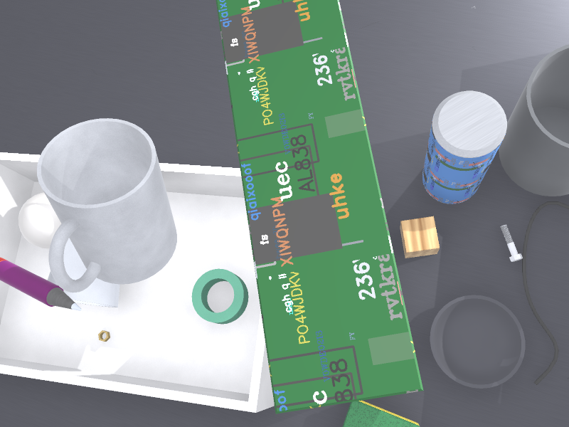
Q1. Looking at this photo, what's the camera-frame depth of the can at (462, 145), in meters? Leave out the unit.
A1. 0.412

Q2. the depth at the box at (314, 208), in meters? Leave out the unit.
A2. 0.236

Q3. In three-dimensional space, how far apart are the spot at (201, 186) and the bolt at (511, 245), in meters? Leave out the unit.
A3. 0.291

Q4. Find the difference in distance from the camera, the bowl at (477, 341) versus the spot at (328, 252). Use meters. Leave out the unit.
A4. 0.268

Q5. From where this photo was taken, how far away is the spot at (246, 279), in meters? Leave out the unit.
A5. 0.549

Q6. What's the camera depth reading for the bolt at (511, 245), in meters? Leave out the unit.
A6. 0.511

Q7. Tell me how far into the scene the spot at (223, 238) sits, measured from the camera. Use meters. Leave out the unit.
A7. 0.564

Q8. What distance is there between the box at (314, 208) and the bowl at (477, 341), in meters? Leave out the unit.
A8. 0.327

